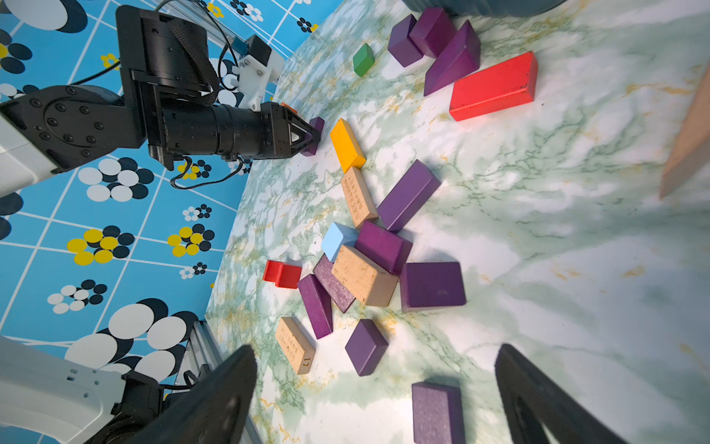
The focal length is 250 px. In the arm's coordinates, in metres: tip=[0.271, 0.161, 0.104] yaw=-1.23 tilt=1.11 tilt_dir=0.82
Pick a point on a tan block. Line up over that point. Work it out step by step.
Tan block: pixel (366, 279)
Going straight down, the gripper lands at: (474, 354)
Gap right in the picture ~ -0.068 m
Gap up in the picture ~ 0.050 m
Picture right, in the arm's axes = (cos(yaw), sin(yaw)) = (cos(-1.23), sin(-1.23)) = (0.334, -0.942)
Picture up, in the arm's axes = (-sin(yaw), cos(yaw)) = (0.942, 0.334)
Move = gap right * picture right + gap up * picture up = -0.068 * (0.334, -0.942) + 0.050 * (0.942, 0.334) = (0.024, 0.081) m
Goal = tip + move = (0.271, 0.161) + (0.024, 0.081) = (0.295, 0.242) m
Length of the move = sqrt(0.024**2 + 0.081**2) = 0.084 m
Lined up already (within 0.02 m)? 0.084 >= 0.02, so no
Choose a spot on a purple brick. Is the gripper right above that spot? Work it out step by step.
Purple brick: pixel (418, 184)
Going straight down, the gripper lands at: (474, 354)
Gap right in the picture ~ -0.020 m
Gap up in the picture ~ 0.122 m
Picture right, in the arm's axes = (cos(yaw), sin(yaw)) = (cos(-1.23), sin(-1.23)) = (0.334, -0.942)
Picture up, in the arm's axes = (-sin(yaw), cos(yaw)) = (0.942, 0.334)
Move = gap right * picture right + gap up * picture up = -0.020 * (0.334, -0.942) + 0.122 * (0.942, 0.334) = (0.108, 0.060) m
Goal = tip + move = (0.271, 0.161) + (0.108, 0.060) = (0.379, 0.221) m
Length of the move = sqrt(0.108**2 + 0.060**2) = 0.124 m
Lined up (within 0.02 m)? 0.124 >= 0.02, so no
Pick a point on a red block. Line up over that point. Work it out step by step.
Red block: pixel (496, 88)
Going straight down, the gripper lands at: (474, 354)
Gap right in the picture ~ 0.055 m
Gap up in the picture ~ 0.164 m
Picture right, in the arm's axes = (cos(yaw), sin(yaw)) = (cos(-1.23), sin(-1.23)) = (0.334, -0.942)
Picture up, in the arm's axes = (-sin(yaw), cos(yaw)) = (0.942, 0.334)
Move = gap right * picture right + gap up * picture up = 0.055 * (0.334, -0.942) + 0.164 * (0.942, 0.334) = (0.173, 0.003) m
Goal = tip + move = (0.271, 0.161) + (0.173, 0.003) = (0.444, 0.164) m
Length of the move = sqrt(0.173**2 + 0.003**2) = 0.173 m
Lined up already (within 0.02 m)? 0.173 >= 0.02, so no
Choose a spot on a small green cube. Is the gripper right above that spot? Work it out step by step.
Small green cube: pixel (363, 60)
Going straight down, the gripper lands at: (474, 354)
Gap right in the picture ~ -0.085 m
Gap up in the picture ~ 0.335 m
Picture right, in the arm's axes = (cos(yaw), sin(yaw)) = (cos(-1.23), sin(-1.23)) = (0.334, -0.942)
Picture up, in the arm's axes = (-sin(yaw), cos(yaw)) = (0.942, 0.334)
Move = gap right * picture right + gap up * picture up = -0.085 * (0.334, -0.942) + 0.335 * (0.942, 0.334) = (0.287, 0.192) m
Goal = tip + move = (0.271, 0.161) + (0.287, 0.192) = (0.558, 0.353) m
Length of the move = sqrt(0.287**2 + 0.192**2) = 0.345 m
Lined up (within 0.02 m)? 0.345 >= 0.02, so no
